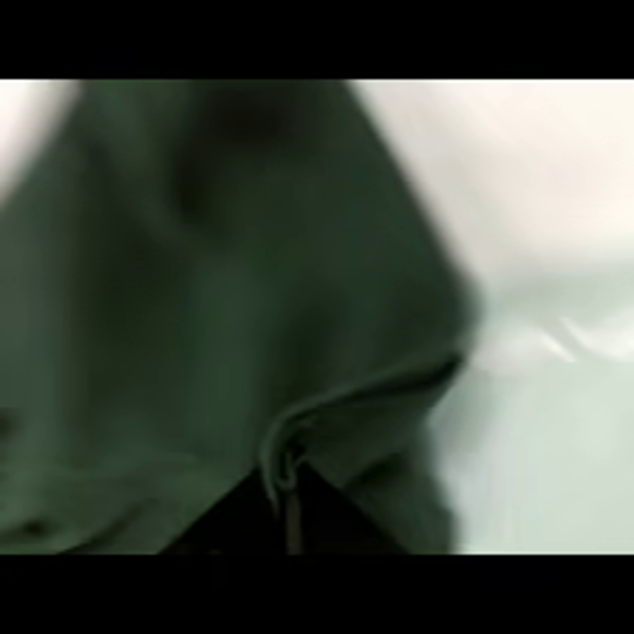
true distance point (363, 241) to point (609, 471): 10.6 cm
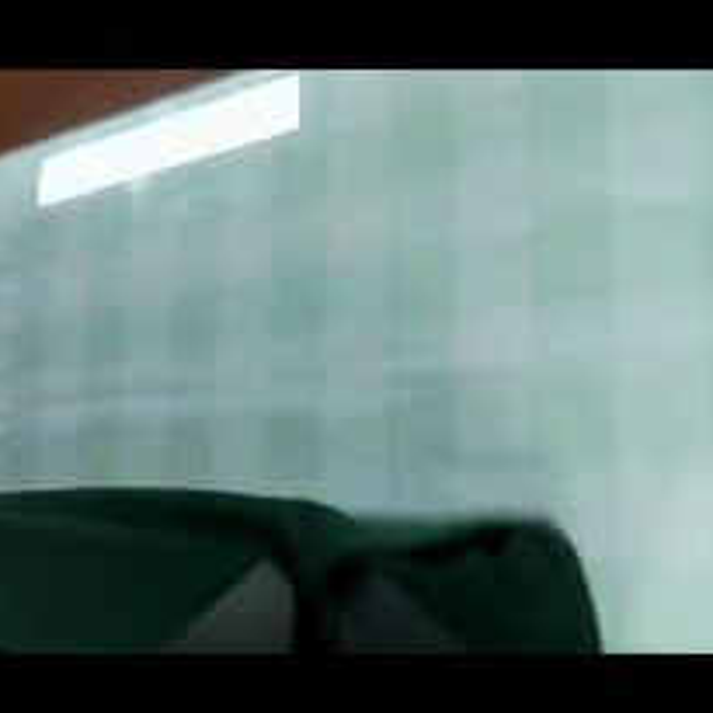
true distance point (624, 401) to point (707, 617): 9.9 cm
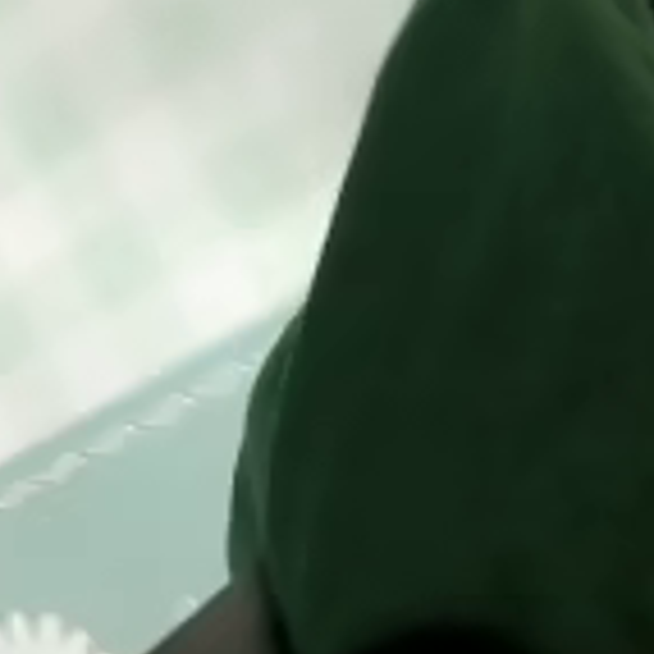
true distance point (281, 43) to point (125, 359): 18.0 cm
